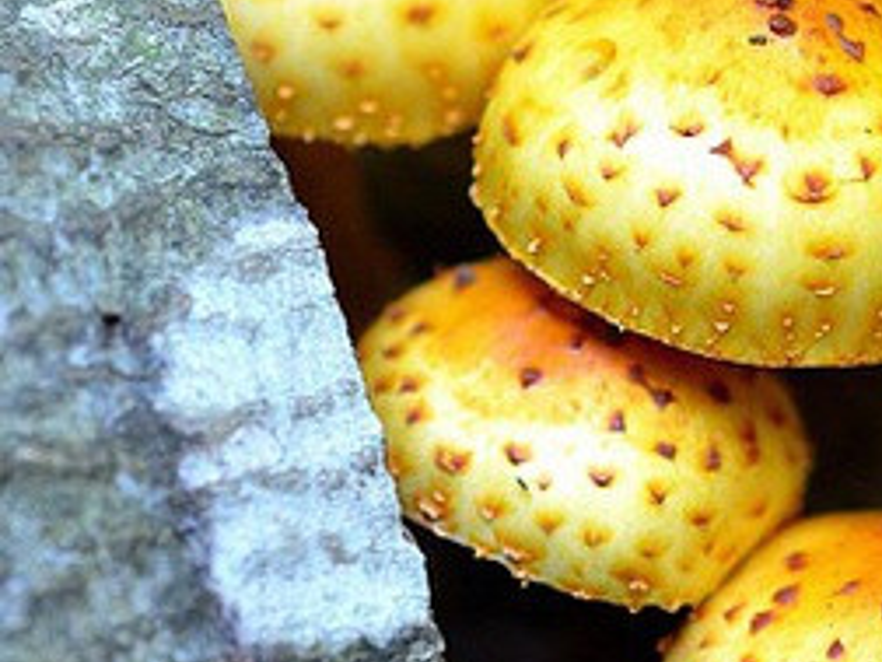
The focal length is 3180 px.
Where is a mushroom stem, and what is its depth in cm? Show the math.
Pixel: (344, 225)
Endpoints: (309, 141), (379, 309)
Size in the image = sqrt((379 - 309)^2 + (309 - 141)^2) = 182 px
True size: about 2.2 cm
Distance = focal length * true size / size in the image = 3180 * 2.2 / 182 = 38.4 cm
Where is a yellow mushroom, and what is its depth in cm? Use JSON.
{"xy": [761, 148], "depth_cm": 31.0}
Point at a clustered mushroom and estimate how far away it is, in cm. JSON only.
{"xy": [673, 327], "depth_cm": 31.5}
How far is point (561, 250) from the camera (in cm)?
31.8
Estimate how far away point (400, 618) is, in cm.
27.7
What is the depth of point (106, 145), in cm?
28.0
